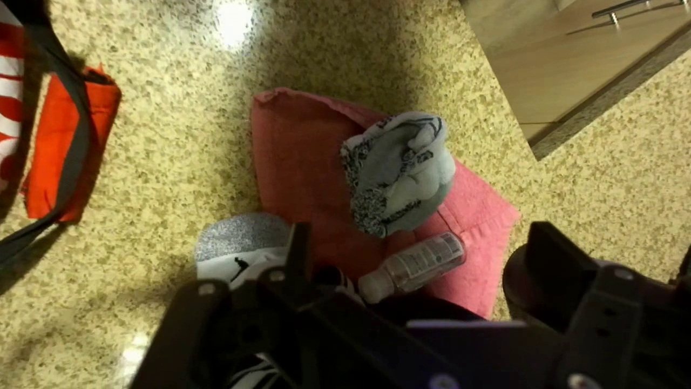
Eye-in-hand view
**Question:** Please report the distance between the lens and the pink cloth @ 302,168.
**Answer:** 32.6 cm

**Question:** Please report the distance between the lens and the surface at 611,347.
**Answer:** 8.0 cm

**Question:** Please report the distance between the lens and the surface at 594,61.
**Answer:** 66.4 cm

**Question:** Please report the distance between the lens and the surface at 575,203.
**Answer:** 41.2 cm

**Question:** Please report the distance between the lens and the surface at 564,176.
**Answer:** 40.4 cm

